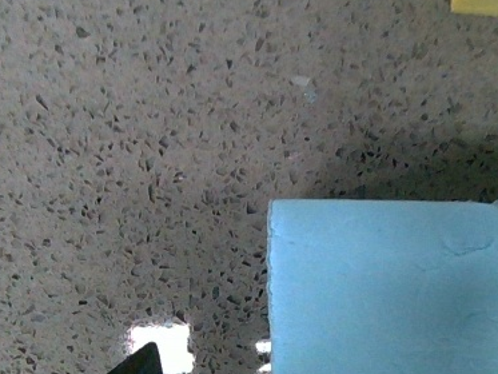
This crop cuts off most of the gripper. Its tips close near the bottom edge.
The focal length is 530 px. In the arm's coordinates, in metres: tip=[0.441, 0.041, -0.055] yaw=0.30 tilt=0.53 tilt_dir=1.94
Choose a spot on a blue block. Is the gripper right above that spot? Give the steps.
Blue block: pixel (449, 334)
Where the gripper would land: (368, 356)
Gap right in the picture ≈ 0.012 m
Gap up in the picture ≈ 0.007 m
Picture right, in the arm's axes = (cos(yaw), sin(yaw)) = (cos(0.30), sin(0.30)) = (0.955, 0.296)
Picture up, in the arm's axes = (-sin(yaw), cos(yaw)) = (-0.296, 0.955)
Move = gap right × picture right + gap up × picture up = 0.012 × (0.955, 0.296) + 0.007 × (-0.296, 0.955) = (0.009, 0.010) m
Goal = tip + move = (0.441, 0.041) + (0.009, 0.010) = (0.450, 0.051) m
Length of the move = √(0.009² + 0.010²) = 0.013 m
Lined up (within 0.02 m)? 0.013 < 0.02, so yes
